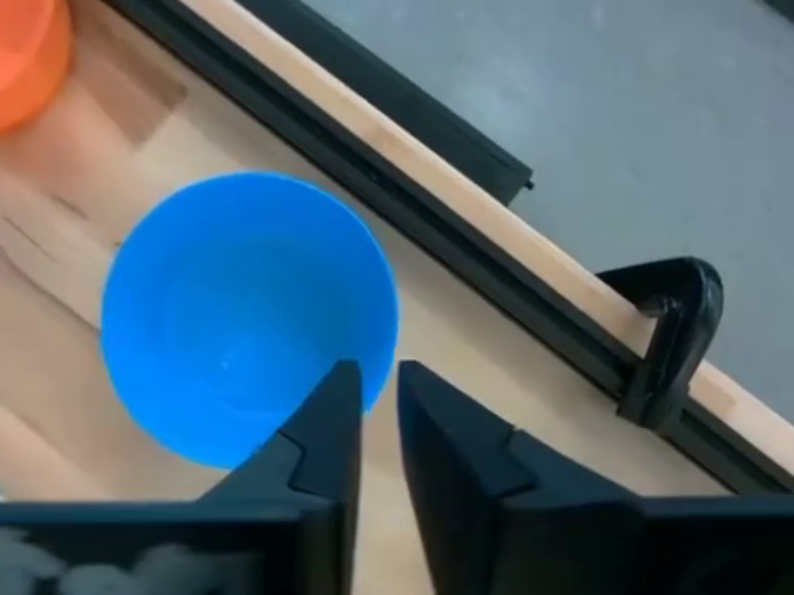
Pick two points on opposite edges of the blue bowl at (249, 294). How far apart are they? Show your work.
True size ≈ 11.8 cm
Edges: (109, 370), (382, 253)
Apparent size = √((382 − 109)² + (370 − 253)²) = 297 px
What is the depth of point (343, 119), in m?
0.258
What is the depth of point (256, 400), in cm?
25.9
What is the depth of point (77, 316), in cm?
26.4
